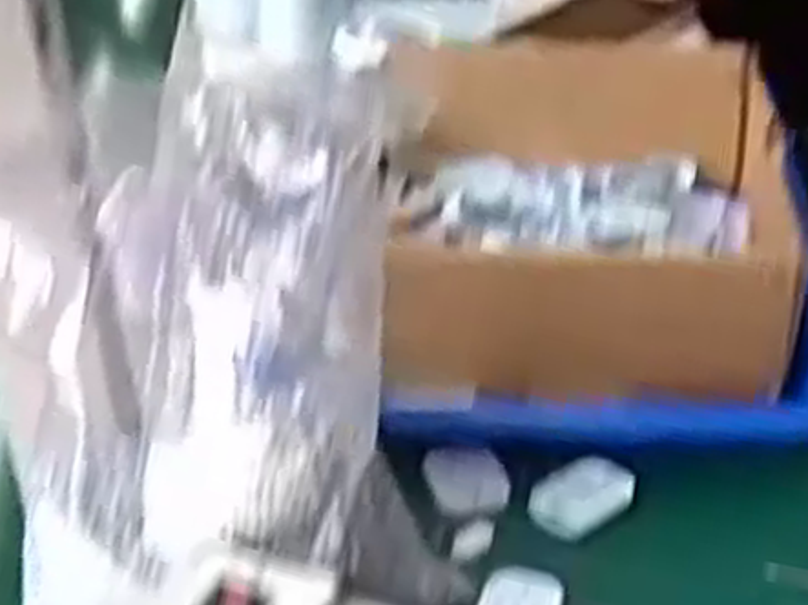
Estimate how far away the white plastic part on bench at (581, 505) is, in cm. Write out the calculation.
Endpoints: (534, 525), (629, 469)
Real size ≈ 4.4 cm
Size in the image = √((629 − 534)² + (525 − 469)²) = 110 px
Focal length ≈ 1440 px
Distance = focal length × real size ÷ size in the image = 1440 × 4.4 ÷ 110 = 57.6 cm
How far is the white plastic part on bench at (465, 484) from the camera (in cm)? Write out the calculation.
Endpoints: (424, 482), (511, 482)
Real size ≈ 3.4 cm
Size in the image = 511 − 424 = 87 px
Distance = focal length × real size ÷ size in the image = 1440 × 3.4 ÷ 87 = 56.3 cm
